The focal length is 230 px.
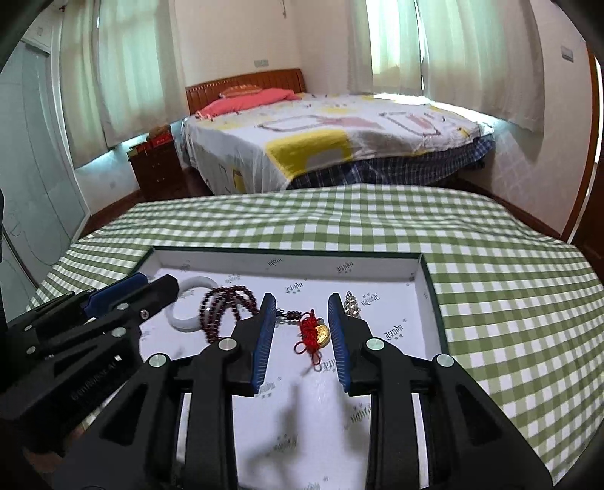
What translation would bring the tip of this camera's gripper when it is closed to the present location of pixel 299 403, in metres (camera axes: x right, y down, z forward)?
(-0.003, 0.084, 0.015)

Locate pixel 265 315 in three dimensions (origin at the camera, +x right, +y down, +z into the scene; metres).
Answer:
(-0.016, 0.032, 0.099)

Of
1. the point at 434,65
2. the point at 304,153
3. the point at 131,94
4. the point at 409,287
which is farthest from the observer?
the point at 131,94

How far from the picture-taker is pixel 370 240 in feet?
0.906

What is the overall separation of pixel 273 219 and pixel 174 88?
227.9 centimetres

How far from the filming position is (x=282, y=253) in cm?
23.7

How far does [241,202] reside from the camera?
42.4cm

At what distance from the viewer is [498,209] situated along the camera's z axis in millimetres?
339

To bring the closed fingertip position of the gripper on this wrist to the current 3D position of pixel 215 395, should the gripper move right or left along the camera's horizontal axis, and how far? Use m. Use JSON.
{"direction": "left", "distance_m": 0.026}

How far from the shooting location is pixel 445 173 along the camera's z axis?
0.879m

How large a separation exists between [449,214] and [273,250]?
1.014 ft

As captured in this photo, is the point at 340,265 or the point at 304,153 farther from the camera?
the point at 304,153

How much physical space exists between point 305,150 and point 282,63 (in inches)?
99.88

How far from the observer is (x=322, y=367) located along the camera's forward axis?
0.167 metres

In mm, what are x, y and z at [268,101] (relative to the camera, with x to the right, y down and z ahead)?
(-294, -1254, 1780)

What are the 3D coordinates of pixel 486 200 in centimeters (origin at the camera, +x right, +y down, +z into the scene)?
(38.5, -8.9, 36.5)

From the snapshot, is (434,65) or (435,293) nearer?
(435,293)

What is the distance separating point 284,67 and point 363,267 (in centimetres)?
288.9

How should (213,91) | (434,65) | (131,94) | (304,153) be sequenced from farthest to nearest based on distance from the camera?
(213,91) → (131,94) → (434,65) → (304,153)

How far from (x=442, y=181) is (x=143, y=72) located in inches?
102.59

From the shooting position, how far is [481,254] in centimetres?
23.6

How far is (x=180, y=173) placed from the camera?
189.2 centimetres

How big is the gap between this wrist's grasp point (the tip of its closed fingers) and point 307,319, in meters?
0.073

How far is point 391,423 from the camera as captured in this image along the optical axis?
0.043m

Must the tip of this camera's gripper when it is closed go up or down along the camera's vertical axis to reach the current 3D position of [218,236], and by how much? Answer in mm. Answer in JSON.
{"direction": "up", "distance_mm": 46}

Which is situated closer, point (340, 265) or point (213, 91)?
point (340, 265)

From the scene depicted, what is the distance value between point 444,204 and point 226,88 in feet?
8.063
